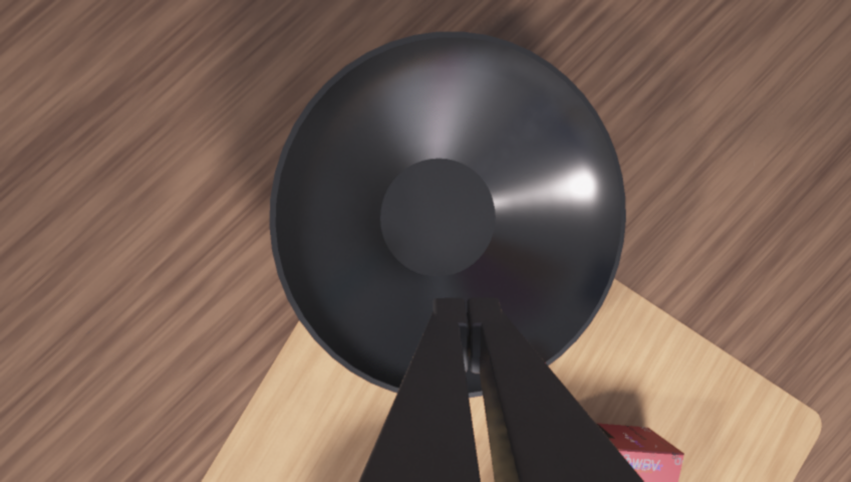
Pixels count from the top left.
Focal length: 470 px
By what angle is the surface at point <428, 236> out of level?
About 0 degrees

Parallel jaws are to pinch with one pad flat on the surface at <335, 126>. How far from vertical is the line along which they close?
About 44 degrees

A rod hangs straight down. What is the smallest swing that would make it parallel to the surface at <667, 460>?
About 90 degrees

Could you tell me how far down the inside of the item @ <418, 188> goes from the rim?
About 4.1 centimetres

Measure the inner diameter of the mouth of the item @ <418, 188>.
About 15.1 centimetres

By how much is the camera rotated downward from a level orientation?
About 77 degrees

